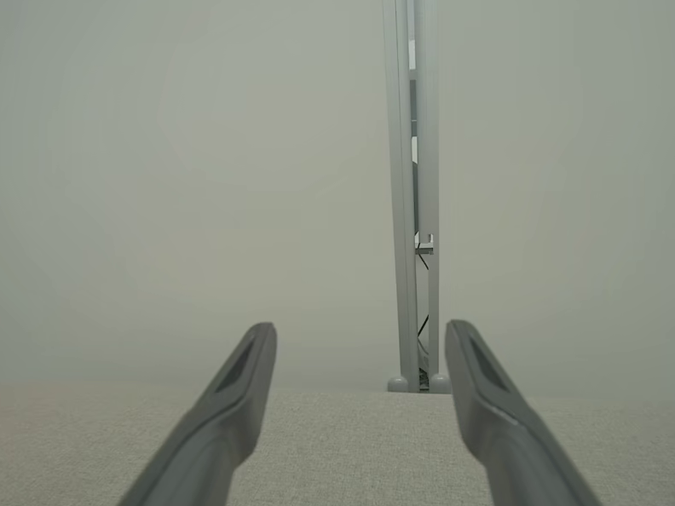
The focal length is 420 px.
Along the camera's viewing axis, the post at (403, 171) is 0.686 m out.
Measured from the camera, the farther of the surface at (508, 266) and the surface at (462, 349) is the surface at (508, 266).
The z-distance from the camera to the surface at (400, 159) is 0.684 m.
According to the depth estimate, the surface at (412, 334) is 0.732 m from the camera.
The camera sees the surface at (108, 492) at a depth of 0.323 m.
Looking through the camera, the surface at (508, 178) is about 0.653 m away.
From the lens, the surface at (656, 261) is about 0.620 m away.
